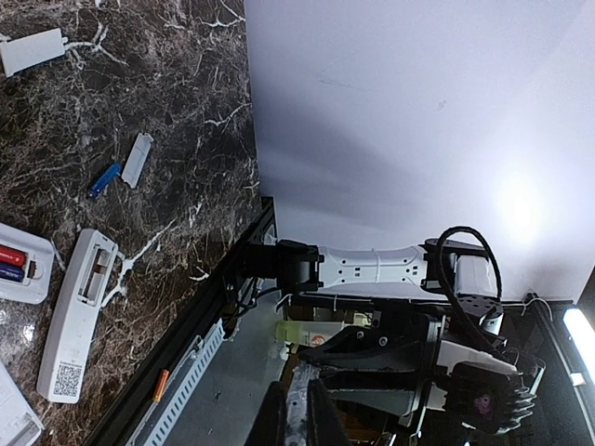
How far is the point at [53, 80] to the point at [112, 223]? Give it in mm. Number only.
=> 145
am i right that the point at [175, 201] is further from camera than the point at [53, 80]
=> Yep.
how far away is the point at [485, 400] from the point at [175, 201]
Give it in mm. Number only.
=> 375
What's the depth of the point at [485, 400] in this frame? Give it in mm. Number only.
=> 133
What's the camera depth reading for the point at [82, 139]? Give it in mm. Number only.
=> 229
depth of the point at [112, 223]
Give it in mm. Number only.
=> 276
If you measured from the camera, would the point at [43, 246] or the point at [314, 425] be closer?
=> point at [314, 425]
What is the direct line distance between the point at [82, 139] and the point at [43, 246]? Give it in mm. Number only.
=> 101
